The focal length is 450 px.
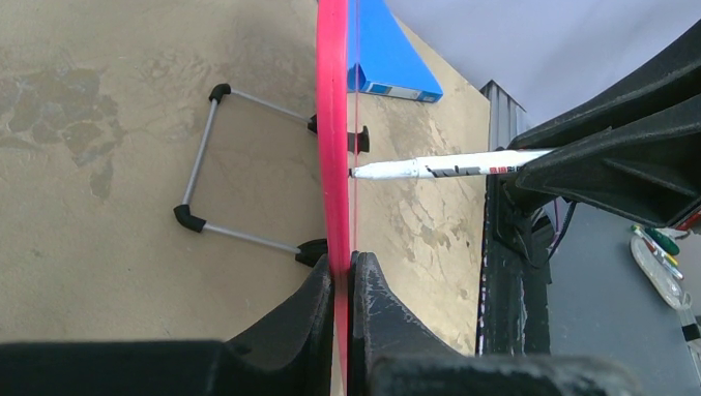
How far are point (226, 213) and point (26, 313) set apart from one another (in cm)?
14.4

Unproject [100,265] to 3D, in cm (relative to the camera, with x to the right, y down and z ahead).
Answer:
(-15.8, 4.3, 29.1)

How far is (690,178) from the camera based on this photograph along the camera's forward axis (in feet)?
0.636

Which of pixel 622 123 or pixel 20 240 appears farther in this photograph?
pixel 20 240

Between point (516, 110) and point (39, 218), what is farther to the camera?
point (516, 110)

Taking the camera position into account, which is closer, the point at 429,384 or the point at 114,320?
the point at 429,384

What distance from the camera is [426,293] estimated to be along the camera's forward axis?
1.504 ft

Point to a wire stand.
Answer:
(201,163)

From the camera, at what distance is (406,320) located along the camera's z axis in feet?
0.300

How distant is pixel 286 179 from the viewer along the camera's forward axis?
42.0 cm

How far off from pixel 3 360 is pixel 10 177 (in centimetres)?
31.2

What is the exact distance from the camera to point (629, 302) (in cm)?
71.1

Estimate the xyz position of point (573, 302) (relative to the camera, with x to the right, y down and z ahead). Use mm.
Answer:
(310, 145, 603)

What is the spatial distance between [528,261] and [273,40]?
43.0cm

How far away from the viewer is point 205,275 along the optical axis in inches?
12.92

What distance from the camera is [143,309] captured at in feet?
0.960

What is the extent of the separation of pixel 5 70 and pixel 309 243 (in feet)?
0.825

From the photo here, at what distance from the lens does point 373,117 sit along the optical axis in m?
0.558
